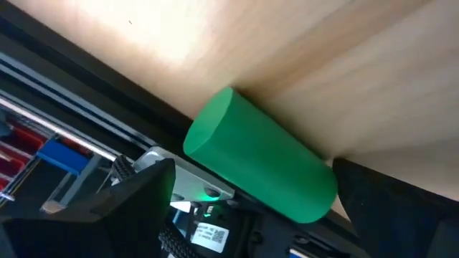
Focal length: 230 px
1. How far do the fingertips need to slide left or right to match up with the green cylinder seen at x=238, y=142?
0.8cm left
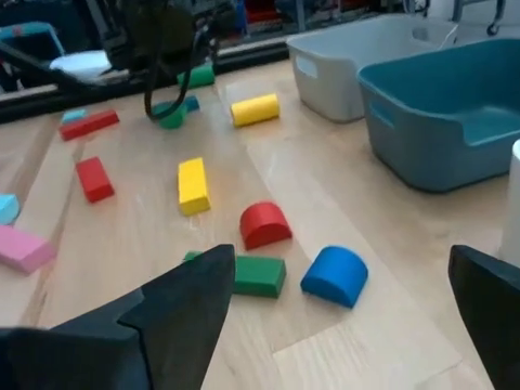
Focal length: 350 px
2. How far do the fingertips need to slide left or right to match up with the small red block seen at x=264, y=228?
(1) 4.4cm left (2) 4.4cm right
(1)
